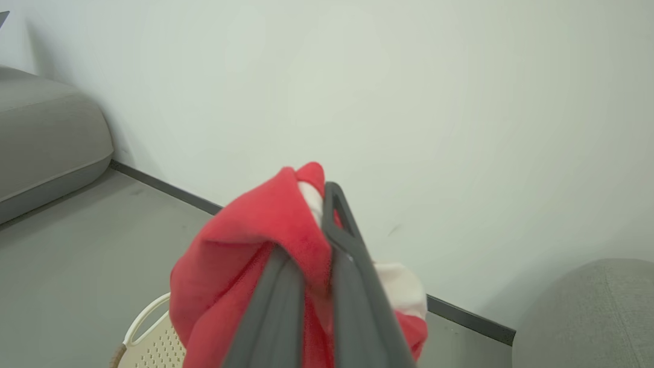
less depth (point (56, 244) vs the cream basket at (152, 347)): cream basket at (152, 347)
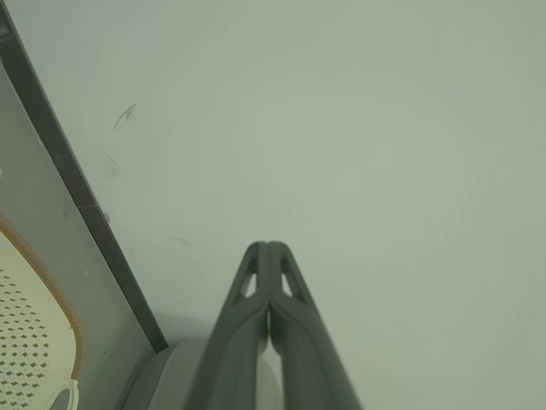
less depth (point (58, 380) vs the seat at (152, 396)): point (58, 380)
